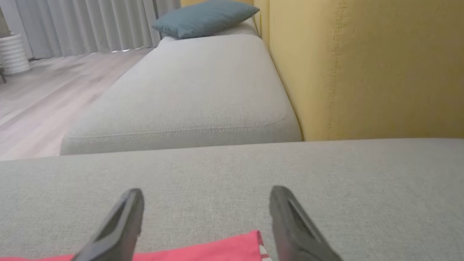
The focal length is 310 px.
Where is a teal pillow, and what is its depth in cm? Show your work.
Position in the image: (200, 20)
Edges: (159, 31), (251, 5)
Span in the image = √((251 − 159)² + (31 − 5)²) = 96 px
Real span ≈ 53.4 cm
Distance = focal length × real span ÷ span in the image = 310 × 53.4 ÷ 96 = 172.4 cm
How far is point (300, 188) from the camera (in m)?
0.36
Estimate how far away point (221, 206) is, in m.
0.35
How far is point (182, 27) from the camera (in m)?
1.62
